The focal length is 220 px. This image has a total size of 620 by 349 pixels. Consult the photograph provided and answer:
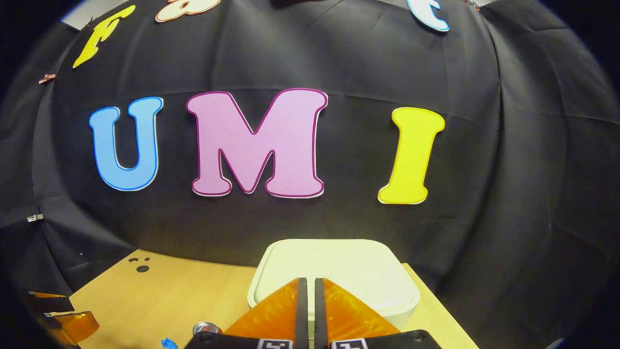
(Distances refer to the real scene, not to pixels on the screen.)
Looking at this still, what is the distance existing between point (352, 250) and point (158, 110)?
0.604 m

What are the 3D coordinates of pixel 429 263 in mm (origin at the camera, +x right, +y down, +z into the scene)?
(445, 367, 657)

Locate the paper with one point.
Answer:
(168,344)

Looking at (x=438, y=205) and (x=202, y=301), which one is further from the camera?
(x=438, y=205)

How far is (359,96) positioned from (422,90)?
0.608ft

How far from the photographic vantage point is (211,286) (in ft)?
1.855

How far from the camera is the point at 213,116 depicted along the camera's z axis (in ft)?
1.610

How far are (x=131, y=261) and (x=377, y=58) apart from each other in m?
1.182

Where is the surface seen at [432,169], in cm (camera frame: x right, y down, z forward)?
(35.0, -2.0, 55.8)

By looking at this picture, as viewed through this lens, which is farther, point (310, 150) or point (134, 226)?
point (134, 226)

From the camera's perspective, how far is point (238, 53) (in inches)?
17.79

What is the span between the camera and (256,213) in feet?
1.922

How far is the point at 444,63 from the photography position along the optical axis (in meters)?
0.469

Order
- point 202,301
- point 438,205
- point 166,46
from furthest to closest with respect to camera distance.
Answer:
point 438,205
point 202,301
point 166,46

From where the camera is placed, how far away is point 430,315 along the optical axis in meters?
0.393

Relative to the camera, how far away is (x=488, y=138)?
0.529 metres

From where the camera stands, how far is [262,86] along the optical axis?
483 millimetres

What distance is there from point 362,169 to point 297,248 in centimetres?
30.5
